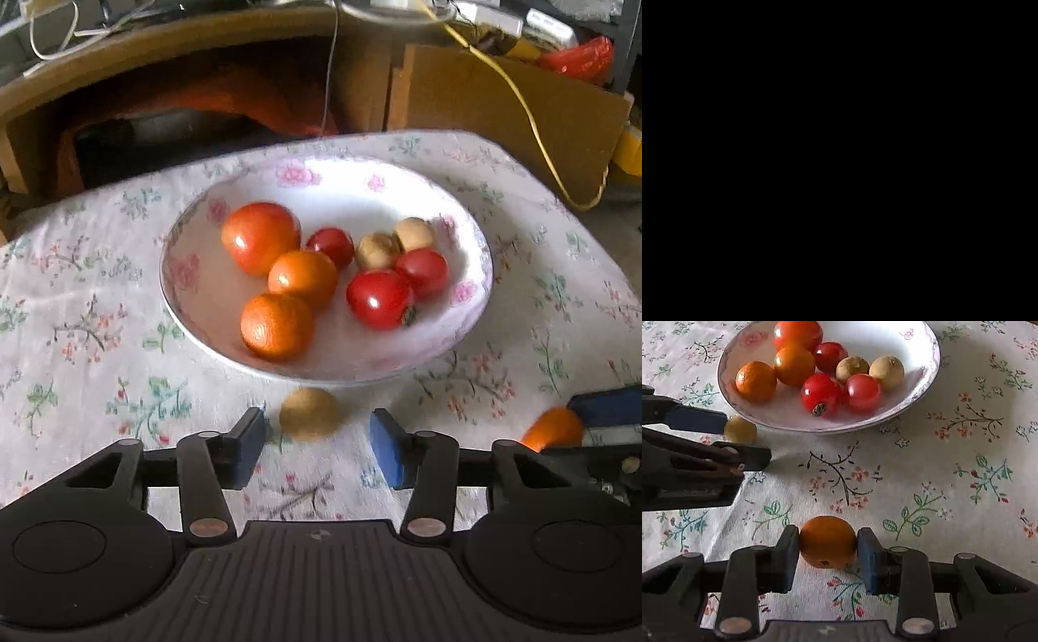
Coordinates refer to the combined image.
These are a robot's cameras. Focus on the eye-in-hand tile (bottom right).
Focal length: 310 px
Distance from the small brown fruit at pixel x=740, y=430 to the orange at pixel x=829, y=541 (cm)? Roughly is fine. Approximately 12 cm.
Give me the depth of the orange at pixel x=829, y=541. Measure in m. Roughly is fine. The orange at pixel x=829, y=541 sits about 0.14 m away.
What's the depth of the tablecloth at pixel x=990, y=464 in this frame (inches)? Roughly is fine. Looks like 8 in.
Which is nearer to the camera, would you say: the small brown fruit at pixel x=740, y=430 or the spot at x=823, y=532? Closer: the spot at x=823, y=532
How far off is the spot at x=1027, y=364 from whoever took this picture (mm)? 248 mm or so.
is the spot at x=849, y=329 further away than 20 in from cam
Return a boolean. false
